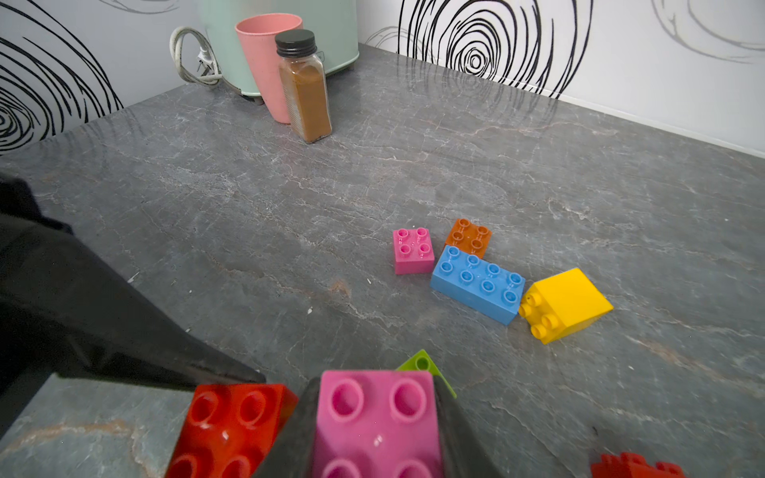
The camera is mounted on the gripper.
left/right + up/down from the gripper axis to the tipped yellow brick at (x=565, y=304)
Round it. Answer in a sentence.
It's 13 cm right and 3 cm down in the gripper's frame.

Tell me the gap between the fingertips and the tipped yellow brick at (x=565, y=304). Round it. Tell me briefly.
The gap is 15 cm.

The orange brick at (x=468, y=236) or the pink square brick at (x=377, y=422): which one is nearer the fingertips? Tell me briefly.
That would be the pink square brick.

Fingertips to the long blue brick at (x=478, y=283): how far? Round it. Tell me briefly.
I'd put it at 13 cm.

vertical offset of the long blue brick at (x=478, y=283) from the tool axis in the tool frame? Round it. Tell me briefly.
Move the gripper 3 cm down.

